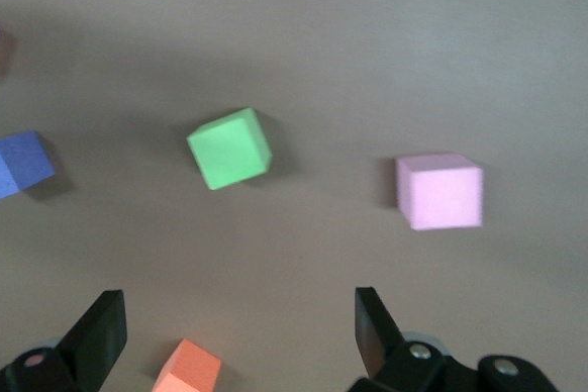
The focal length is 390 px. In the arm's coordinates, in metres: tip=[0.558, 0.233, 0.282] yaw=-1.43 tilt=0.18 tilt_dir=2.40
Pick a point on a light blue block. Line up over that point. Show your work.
Light blue block: pixel (3, 167)
Where the gripper would land: (290, 146)
Gap right in the picture ≈ -0.305 m
Gap up in the picture ≈ -0.012 m
Picture right, in the arm's axes = (cos(yaw), sin(yaw)) = (cos(-1.43), sin(-1.43)) = (0.140, -0.990)
Picture up, in the arm's axes = (-sin(yaw), cos(yaw)) = (0.990, 0.140)
Move = gap right × picture right + gap up × picture up = -0.305 × (0.140, -0.990) + (-0.012) × (0.990, 0.140) = (-0.055, 0.300) m
Target = tip + move = (0.558, 0.233) + (-0.055, 0.300) = (0.503, 0.533) m
Length of the move = √((-0.055)² + 0.300²) = 0.305 m
Lined up already (within 0.02 m)? 0.305 ≥ 0.02, so no
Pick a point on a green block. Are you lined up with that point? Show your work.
Green block: pixel (229, 147)
Where the gripper would land: (290, 146)
Gap right in the picture ≈ -0.054 m
Gap up in the picture ≈ 0.013 m
Picture right, in the arm's axes = (cos(yaw), sin(yaw)) = (cos(-1.43), sin(-1.43)) = (0.140, -0.990)
Picture up, in the arm's axes = (-sin(yaw), cos(yaw)) = (0.990, 0.140)
Move = gap right × picture right + gap up × picture up = -0.054 × (0.140, -0.990) + 0.013 × (0.990, 0.140) = (0.005, 0.055) m
Target = tip + move = (0.558, 0.233) + (0.005, 0.055) = (0.563, 0.288) m
Length of the move = √(0.005² + 0.055²) = 0.055 m
Lined up (within 0.02 m)? 0.055 ≥ 0.02, so no
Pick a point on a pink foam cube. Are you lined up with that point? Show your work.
Pink foam cube: pixel (438, 185)
Where the gripper would land: (290, 146)
Gap right in the picture ≈ 0.146 m
Gap up in the picture ≈ -0.025 m
Picture right, in the arm's axes = (cos(yaw), sin(yaw)) = (cos(-1.43), sin(-1.43)) = (0.140, -0.990)
Picture up, in the arm's axes = (-sin(yaw), cos(yaw)) = (0.990, 0.140)
Move = gap right × picture right + gap up × picture up = 0.146 × (0.140, -0.990) + (-0.025) × (0.990, 0.140) = (-0.004, -0.148) m
Target = tip + move = (0.558, 0.233) + (-0.004, -0.148) = (0.554, 0.085) m
Length of the move = √((-0.004)² + (-0.148)²) = 0.148 m
Lined up (within 0.02 m)? 0.148 ≥ 0.02, so no
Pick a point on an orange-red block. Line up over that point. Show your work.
Orange-red block: pixel (191, 369)
Where the gripper would land: (290, 146)
Gap right in the picture ≈ -0.123 m
Gap up in the picture ≈ -0.283 m
Picture right, in the arm's axes = (cos(yaw), sin(yaw)) = (cos(-1.43), sin(-1.43)) = (0.140, -0.990)
Picture up, in the arm's axes = (-sin(yaw), cos(yaw)) = (0.990, 0.140)
Move = gap right × picture right + gap up × picture up = -0.123 × (0.140, -0.990) + (-0.283) × (0.990, 0.140) = (-0.297, 0.082) m
Target = tip + move = (0.558, 0.233) + (-0.297, 0.082) = (0.261, 0.315) m
Length of the move = √((-0.297)² + 0.082²) = 0.308 m
Lined up already (within 0.02 m)? 0.308 ≥ 0.02, so no
